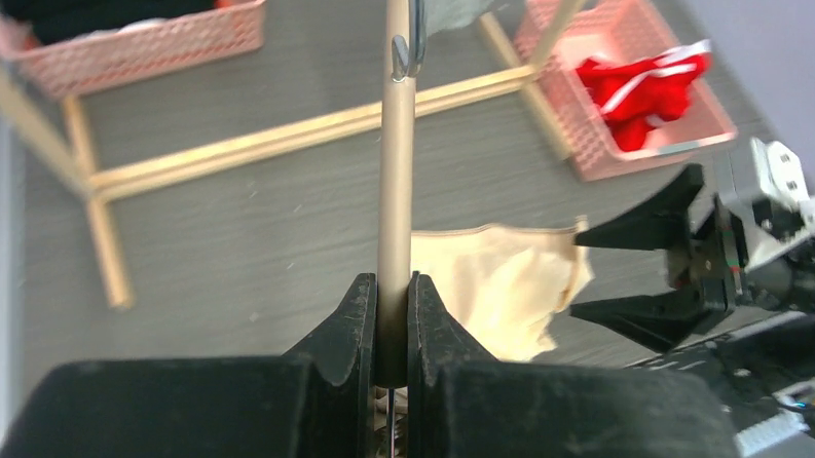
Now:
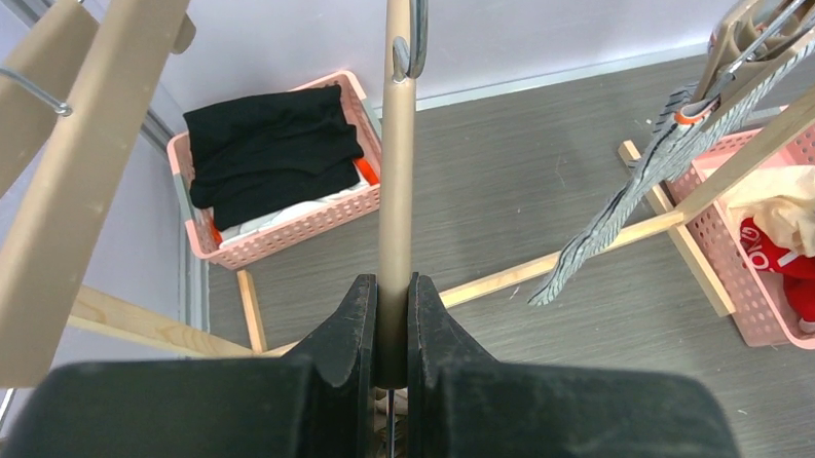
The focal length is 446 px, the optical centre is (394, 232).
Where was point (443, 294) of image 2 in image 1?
[311, 125]
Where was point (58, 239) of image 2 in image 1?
out of view
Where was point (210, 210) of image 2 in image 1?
[25, 24]
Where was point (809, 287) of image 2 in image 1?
[628, 127]
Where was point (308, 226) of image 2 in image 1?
[158, 51]
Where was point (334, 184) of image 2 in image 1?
[186, 7]
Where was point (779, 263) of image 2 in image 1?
[608, 108]
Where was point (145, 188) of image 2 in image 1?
out of view
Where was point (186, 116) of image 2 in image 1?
out of view
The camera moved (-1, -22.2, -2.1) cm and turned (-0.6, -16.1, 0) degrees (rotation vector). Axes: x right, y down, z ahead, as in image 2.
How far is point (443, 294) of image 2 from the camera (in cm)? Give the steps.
Match in image 1: (311, 125)
Lens distortion: small
Without the rotation = (311, 125) rotated by (0.6, 16.1, 0) degrees = (437, 121)
Shift in y = 121 - 294 = -173 px
Pixels from centre = 121 - 232 = -111 px
Depth = (focal length * move down - pixels from centre * move ahead) / shift = (446 * (-22.2) - (-111) * (-2.1)) / (-173) = (-9901.2 - 233.1) / (-173) = -10134.3 / (-173) = 58.6 cm
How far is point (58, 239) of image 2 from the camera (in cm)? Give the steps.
Match in image 1: out of view, so can't triangulate
Depth: about 16.6 cm
